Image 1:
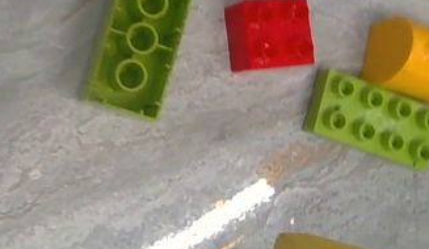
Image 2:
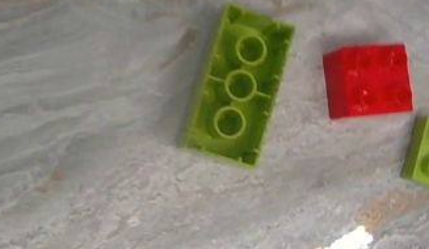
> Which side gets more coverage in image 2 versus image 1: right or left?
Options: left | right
left
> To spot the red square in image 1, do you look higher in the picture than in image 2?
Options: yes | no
yes
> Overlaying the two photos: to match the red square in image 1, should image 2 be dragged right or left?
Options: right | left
left
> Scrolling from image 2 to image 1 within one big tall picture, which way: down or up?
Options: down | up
down
